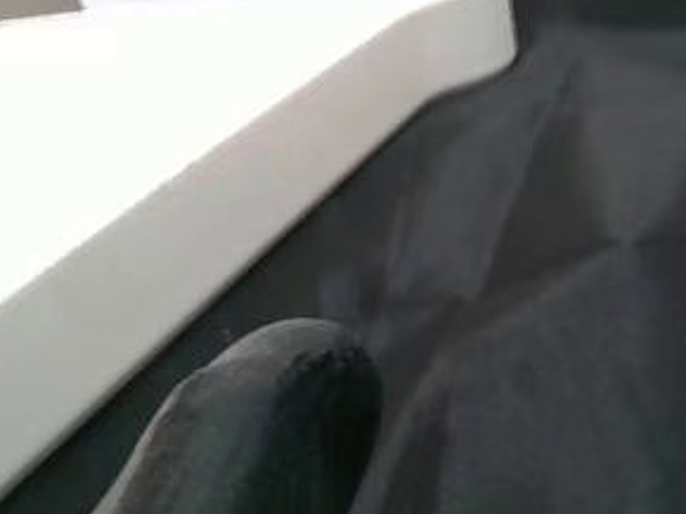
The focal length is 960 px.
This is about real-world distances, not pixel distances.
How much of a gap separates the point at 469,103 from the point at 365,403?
24.6cm

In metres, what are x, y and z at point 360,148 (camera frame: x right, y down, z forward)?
(0.006, -0.034, 0.300)

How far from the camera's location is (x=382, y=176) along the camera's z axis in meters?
0.287

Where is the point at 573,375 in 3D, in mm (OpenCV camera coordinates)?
(44, 23, 181)

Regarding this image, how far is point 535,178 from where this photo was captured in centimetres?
25.9

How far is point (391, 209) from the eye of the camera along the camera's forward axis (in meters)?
0.265

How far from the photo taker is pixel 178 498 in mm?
69

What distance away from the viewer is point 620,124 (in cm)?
27.8

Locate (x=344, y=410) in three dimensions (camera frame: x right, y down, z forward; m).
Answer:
(0.000, 0.014, 0.088)

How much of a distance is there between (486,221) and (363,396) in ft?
0.519

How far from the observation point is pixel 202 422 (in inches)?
3.02

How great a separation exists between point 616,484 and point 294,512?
0.314ft

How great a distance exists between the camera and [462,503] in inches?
6.32

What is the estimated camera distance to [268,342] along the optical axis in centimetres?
8.8

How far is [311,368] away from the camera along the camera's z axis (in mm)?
85

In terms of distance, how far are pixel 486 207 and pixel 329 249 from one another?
0.140 ft

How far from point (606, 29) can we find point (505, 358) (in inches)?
8.23
